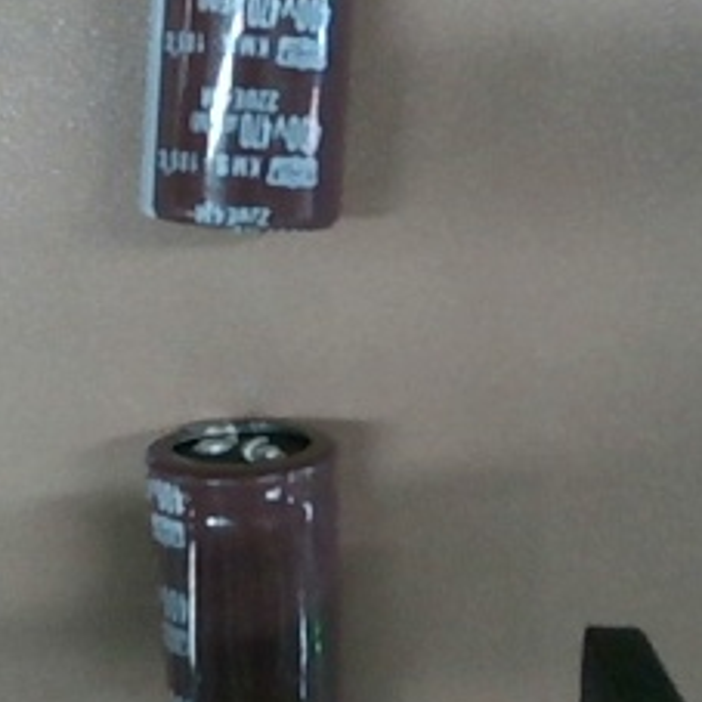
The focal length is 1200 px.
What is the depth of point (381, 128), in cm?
19.3
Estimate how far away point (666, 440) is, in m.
0.198
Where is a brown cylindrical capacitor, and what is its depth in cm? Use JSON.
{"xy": [242, 490], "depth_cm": 17.3}
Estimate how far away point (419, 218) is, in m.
0.194
